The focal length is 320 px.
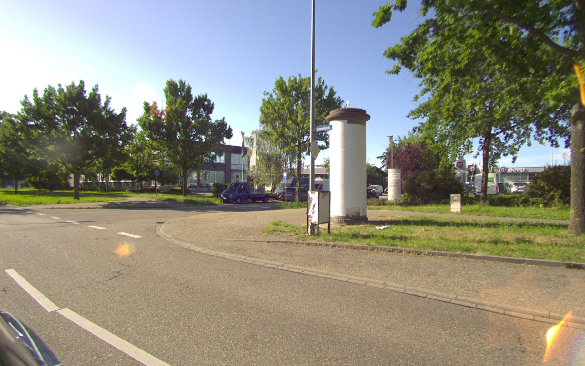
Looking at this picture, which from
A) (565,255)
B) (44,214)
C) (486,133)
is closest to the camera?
(565,255)

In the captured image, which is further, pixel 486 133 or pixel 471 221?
pixel 486 133

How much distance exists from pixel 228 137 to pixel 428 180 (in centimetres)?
2171

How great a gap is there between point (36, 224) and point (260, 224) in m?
9.71

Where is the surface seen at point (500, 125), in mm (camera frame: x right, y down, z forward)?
(9850, -2664, 15440)

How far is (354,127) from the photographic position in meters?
11.5

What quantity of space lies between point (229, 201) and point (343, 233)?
22.2 m

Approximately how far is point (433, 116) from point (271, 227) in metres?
11.2

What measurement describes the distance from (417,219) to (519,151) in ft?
18.9

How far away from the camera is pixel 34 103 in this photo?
1099 inches

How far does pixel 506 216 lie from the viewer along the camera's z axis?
14.0 meters

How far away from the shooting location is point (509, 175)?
66.3 metres

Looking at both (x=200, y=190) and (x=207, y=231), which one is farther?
(x=200, y=190)

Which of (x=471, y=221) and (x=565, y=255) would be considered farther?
(x=471, y=221)

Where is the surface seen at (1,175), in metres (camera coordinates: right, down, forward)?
(-44.31, -1.11, 47.86)

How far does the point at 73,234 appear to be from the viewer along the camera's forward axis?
10.6m

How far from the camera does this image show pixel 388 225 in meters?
11.2

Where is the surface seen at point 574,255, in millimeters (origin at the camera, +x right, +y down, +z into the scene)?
(5589, 1386, 6547)

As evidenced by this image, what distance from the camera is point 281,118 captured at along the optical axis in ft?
81.2

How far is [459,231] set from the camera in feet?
31.9

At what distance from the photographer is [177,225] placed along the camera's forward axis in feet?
43.1

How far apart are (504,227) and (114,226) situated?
14217 mm

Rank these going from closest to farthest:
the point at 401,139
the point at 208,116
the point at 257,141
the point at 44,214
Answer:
1. the point at 44,214
2. the point at 208,116
3. the point at 257,141
4. the point at 401,139
